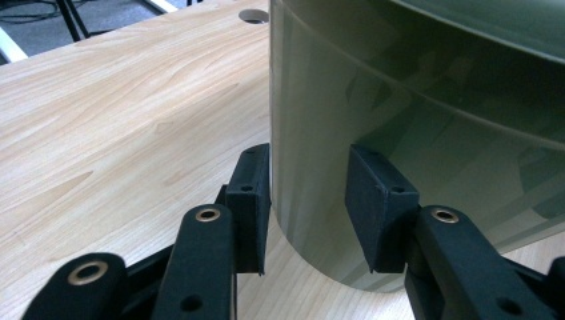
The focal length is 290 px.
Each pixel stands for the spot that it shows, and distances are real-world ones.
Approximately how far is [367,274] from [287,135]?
104mm

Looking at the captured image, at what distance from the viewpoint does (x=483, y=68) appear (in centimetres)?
7.2

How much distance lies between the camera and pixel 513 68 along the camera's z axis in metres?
0.060

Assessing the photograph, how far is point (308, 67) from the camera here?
0.354 feet

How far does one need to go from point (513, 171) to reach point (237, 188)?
8.7cm

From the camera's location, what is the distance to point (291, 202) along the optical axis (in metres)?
0.180

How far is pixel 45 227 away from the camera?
209 mm

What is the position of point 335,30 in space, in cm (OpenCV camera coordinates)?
(1.6, -3.8, 8.5)

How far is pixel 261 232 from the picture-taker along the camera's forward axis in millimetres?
85

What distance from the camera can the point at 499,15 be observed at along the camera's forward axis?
0.065m

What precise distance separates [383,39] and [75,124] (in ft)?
0.969

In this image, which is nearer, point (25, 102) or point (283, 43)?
point (283, 43)

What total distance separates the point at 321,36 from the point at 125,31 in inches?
15.47

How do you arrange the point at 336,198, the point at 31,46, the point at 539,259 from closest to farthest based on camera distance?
1. the point at 336,198
2. the point at 539,259
3. the point at 31,46

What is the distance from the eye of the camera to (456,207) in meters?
0.096

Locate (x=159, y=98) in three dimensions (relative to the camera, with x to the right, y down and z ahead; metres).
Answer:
(-0.131, -0.066, 0.308)

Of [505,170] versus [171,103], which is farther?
[171,103]

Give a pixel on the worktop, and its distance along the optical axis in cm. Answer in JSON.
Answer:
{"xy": [120, 120], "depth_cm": 28.2}
